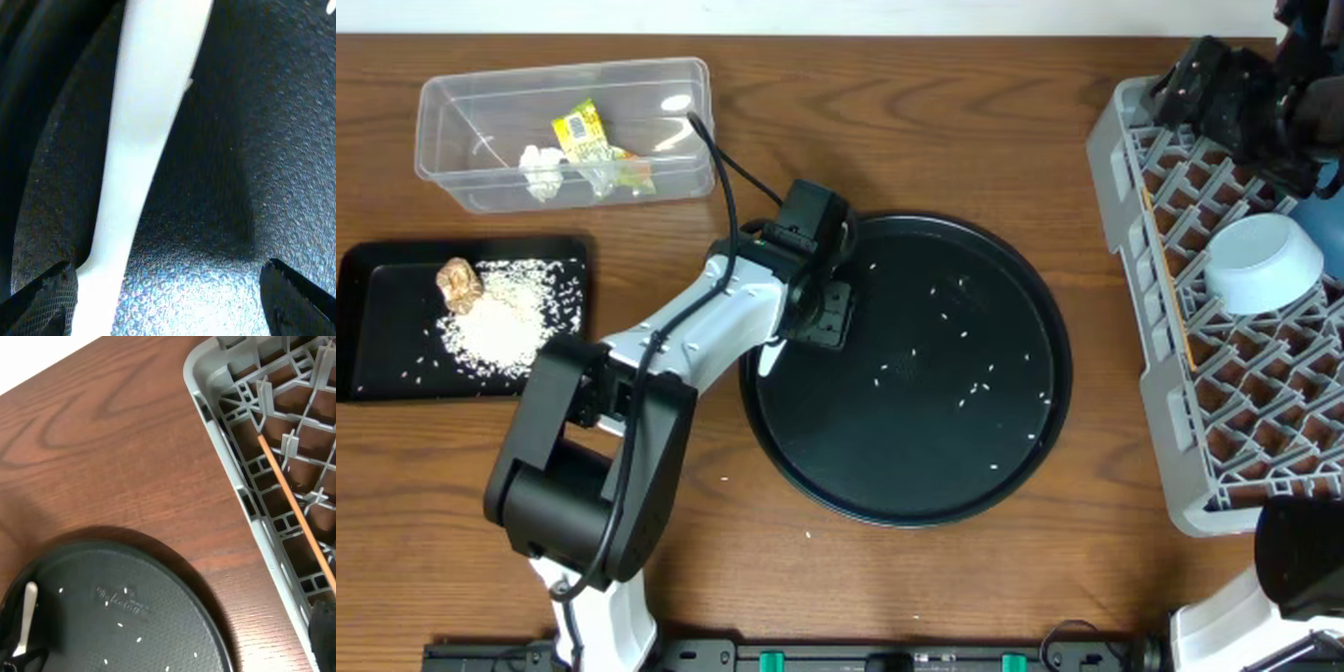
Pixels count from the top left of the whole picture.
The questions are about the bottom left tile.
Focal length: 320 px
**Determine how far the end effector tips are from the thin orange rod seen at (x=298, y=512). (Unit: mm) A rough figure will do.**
270 millimeters

